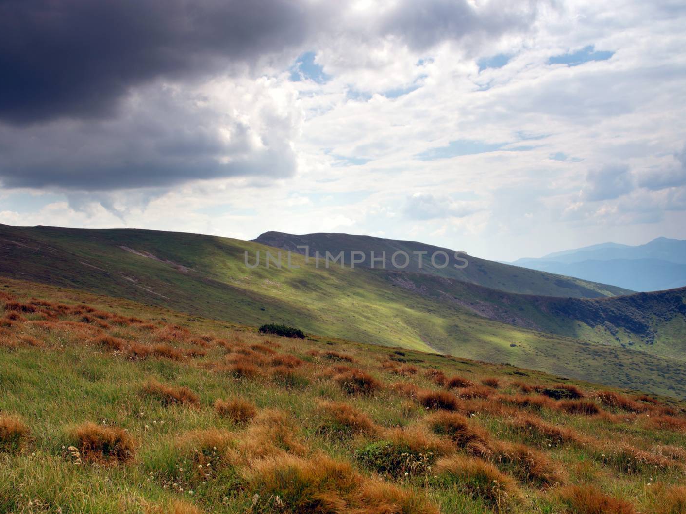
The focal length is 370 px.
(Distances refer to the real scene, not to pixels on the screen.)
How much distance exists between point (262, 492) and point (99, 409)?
4.55 metres

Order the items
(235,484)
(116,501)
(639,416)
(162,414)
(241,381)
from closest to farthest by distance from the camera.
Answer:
(116,501) → (235,484) → (162,414) → (241,381) → (639,416)

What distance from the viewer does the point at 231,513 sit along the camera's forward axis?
14.1 ft

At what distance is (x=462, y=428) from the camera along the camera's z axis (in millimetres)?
7856

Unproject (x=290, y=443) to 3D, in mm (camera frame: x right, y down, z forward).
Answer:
(-851, 3051, 6077)

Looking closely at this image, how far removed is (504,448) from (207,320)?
4668 centimetres

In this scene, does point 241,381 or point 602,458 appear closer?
point 602,458

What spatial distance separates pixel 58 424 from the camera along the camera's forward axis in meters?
6.32

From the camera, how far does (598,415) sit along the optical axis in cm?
1231

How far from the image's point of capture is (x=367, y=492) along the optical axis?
463 cm

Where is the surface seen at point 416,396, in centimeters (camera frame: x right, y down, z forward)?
(218, 415, 1089)

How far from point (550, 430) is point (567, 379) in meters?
56.9

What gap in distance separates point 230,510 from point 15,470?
2.54 m

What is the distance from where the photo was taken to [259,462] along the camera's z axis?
496 centimetres

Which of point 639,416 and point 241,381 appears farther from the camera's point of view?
point 639,416

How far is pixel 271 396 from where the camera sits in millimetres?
9386

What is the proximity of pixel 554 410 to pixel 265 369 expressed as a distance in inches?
388

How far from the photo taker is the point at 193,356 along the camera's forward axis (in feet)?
45.2

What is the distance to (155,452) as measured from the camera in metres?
5.43

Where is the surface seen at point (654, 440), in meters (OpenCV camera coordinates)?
(8.89, 5.25, 10.28)

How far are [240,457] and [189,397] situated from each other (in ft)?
12.2

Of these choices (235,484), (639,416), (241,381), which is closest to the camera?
(235,484)
